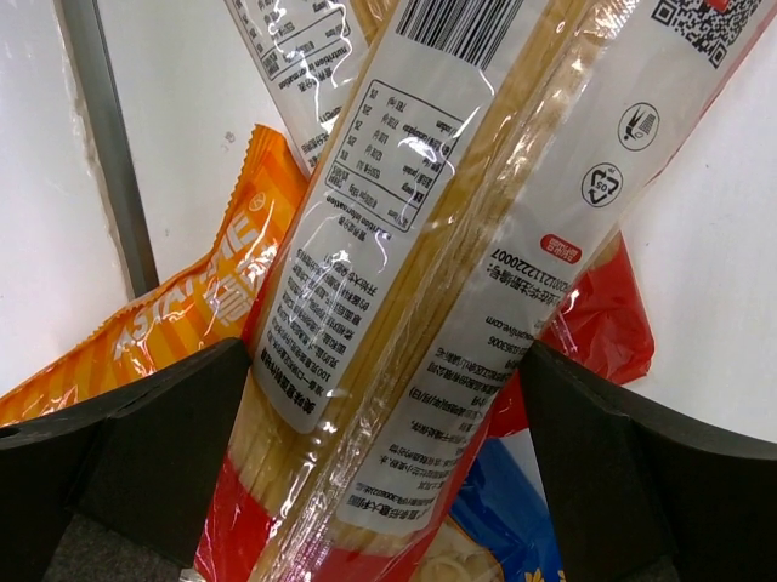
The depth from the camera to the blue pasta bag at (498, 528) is 18.2 centimetres.
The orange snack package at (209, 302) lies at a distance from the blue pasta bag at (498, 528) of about 13.6 centimetres.
